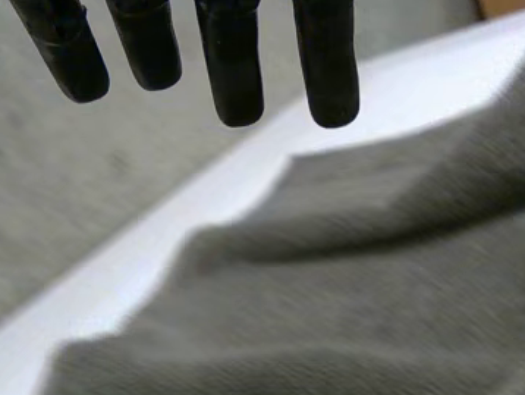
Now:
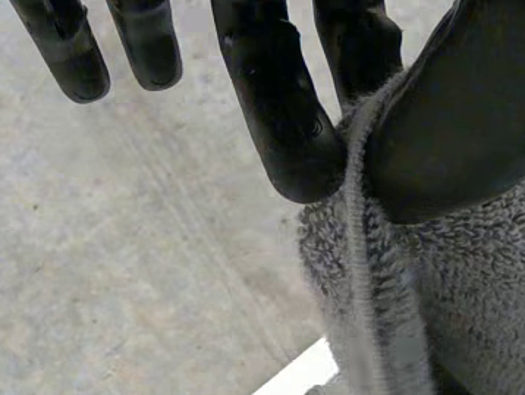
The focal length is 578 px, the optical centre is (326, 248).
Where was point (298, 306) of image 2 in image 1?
[21, 252]
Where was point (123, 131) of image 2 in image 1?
out of view
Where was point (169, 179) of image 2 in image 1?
out of view
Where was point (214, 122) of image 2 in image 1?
out of view
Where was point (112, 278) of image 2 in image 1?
out of view
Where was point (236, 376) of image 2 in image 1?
out of view
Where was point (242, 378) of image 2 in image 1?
out of view
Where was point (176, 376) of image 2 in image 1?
out of view
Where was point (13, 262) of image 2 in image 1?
out of view
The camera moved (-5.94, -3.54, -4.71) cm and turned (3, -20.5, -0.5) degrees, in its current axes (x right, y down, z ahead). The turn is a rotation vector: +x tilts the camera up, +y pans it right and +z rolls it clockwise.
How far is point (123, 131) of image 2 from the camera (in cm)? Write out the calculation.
Same point in image 1: out of view, so can't triangulate
Estimated depth ≈ 65.7 cm
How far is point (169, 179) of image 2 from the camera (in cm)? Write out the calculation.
Same point in image 1: out of view, so can't triangulate
Estimated depth ≈ 67.6 cm
